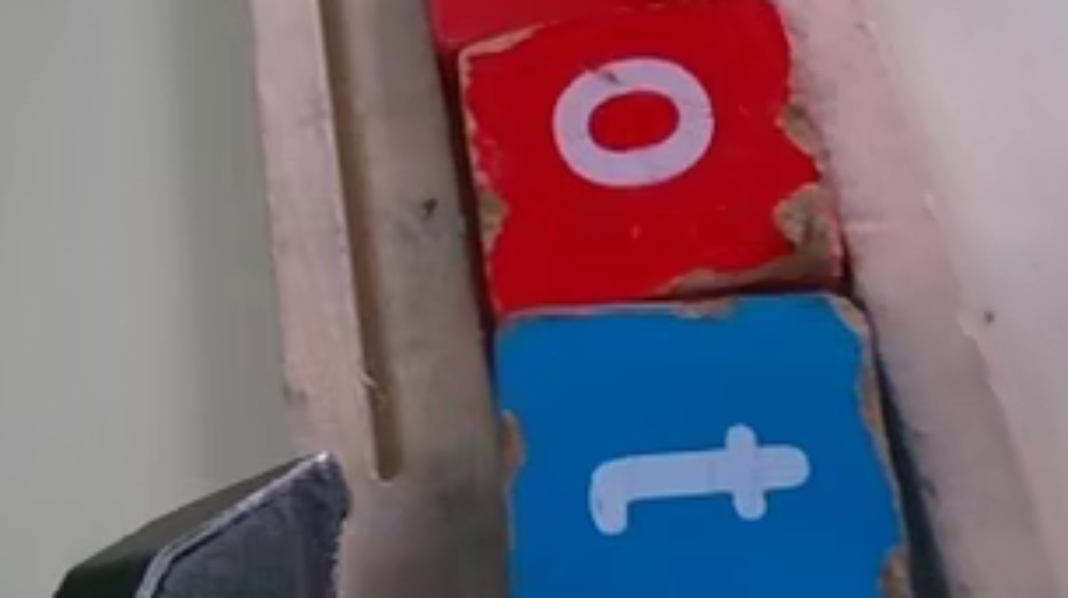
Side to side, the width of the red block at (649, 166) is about 1 inch.
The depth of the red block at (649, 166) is 5 inches.
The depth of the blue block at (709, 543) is 4 inches.
